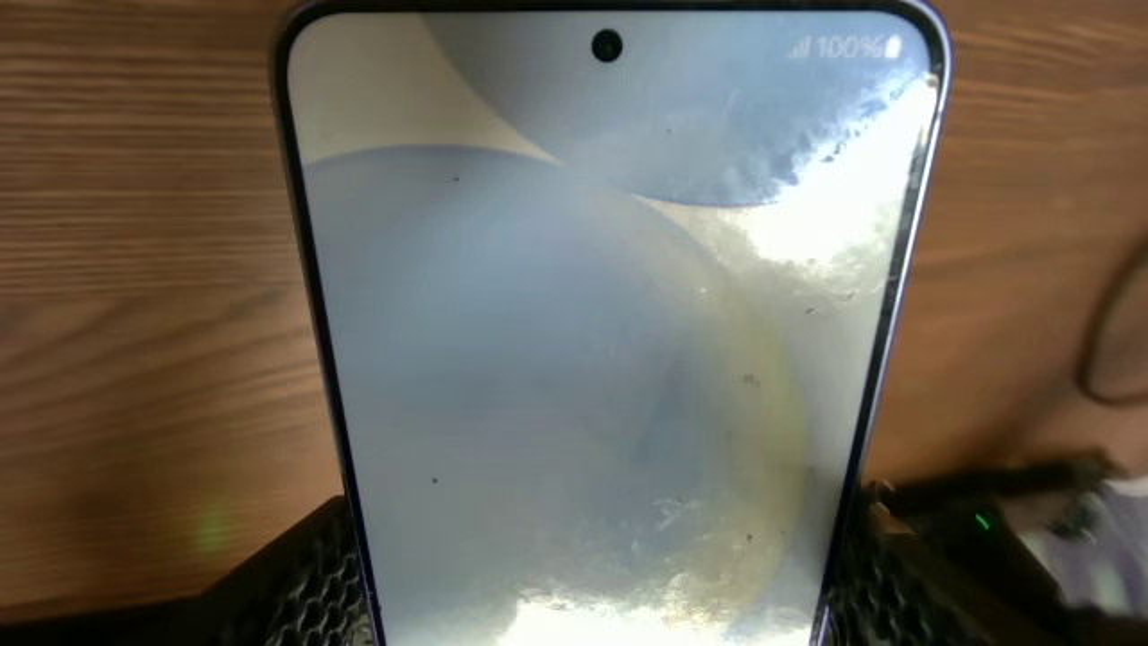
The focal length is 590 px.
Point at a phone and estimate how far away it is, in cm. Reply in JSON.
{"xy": [607, 182], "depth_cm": 7.1}
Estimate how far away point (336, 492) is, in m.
0.294
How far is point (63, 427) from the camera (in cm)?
23.3
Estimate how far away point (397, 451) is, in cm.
8.5
